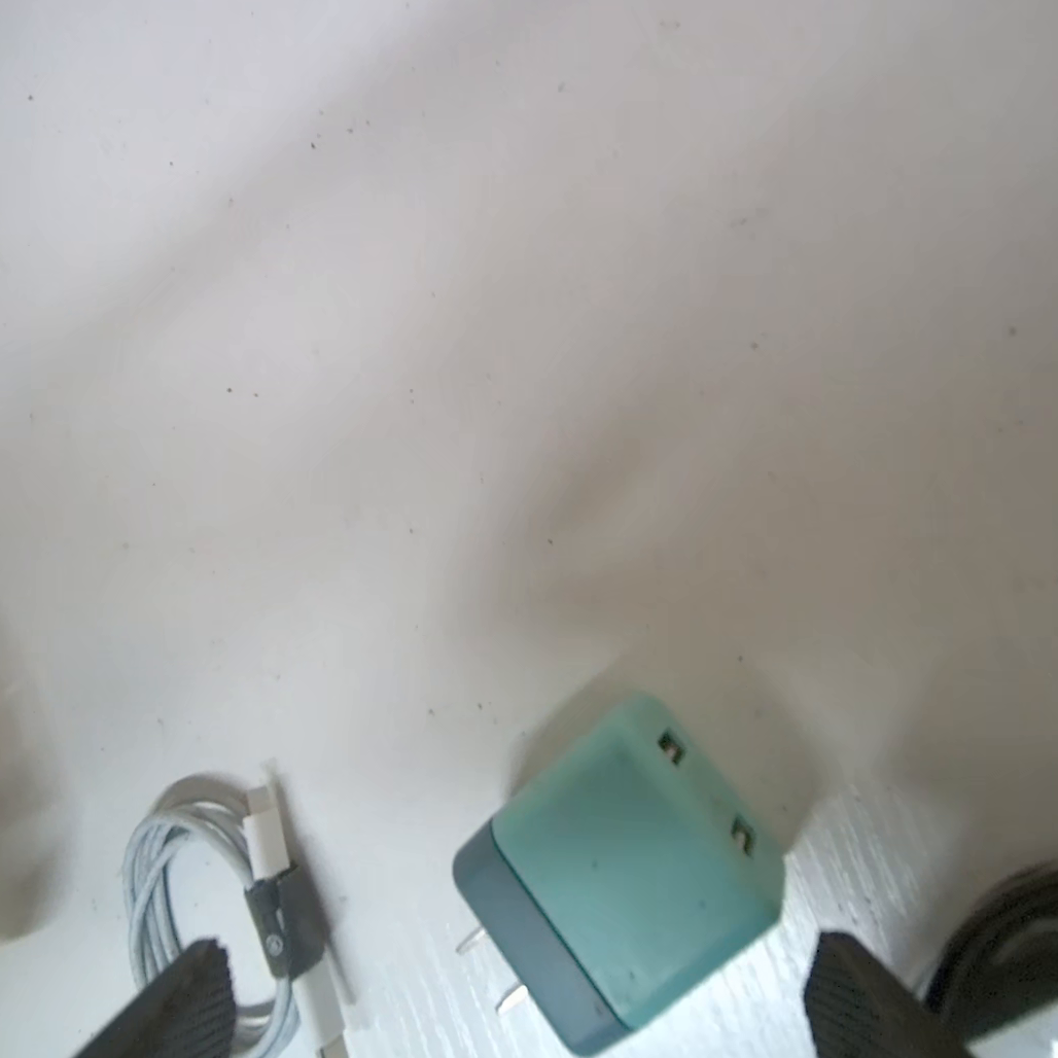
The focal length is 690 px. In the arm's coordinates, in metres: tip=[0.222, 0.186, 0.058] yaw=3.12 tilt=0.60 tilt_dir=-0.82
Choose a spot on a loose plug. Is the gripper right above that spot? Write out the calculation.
Loose plug: pixel (620, 871)
Going straight down, the gripper lands at: (583, 885)
Error right in the image ≈ 0.006 m
Error up in the image ≈ 0.003 m
Image right, in the arm's axes = (cos(yaw), sin(yaw)) = (cos(3.12), sin(3.12)) = (-1.000, 0.022)
Image up, in the arm's axes = (-sin(yaw), cos(yaw)) = (-0.022, -1.000)
Move = error right × image right + error up × image up = 0.006 × (-1.000, 0.022) + 0.003 × (-0.022, -1.000) = (-0.006, -0.003) m
New position = tip + move = (0.222, 0.186) + (-0.006, -0.003) = (0.216, 0.183) m
Distance to move = √((-0.006)² + (-0.003)²) = 0.007 m
Lined up (within 0.02 m)? 0.007 < 0.02, so yes
